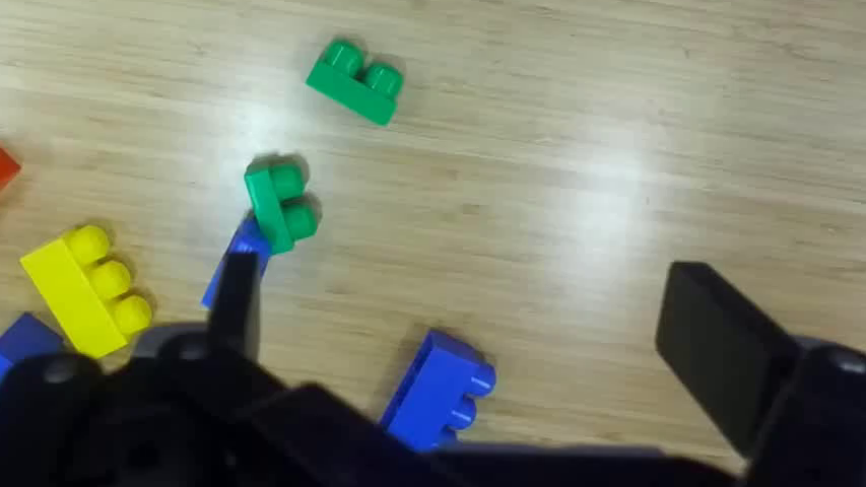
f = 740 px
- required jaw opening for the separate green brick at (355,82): 61 mm
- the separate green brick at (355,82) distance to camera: 496 mm
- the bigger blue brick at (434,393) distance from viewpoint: 556 mm
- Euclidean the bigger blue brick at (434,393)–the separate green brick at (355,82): 239 mm
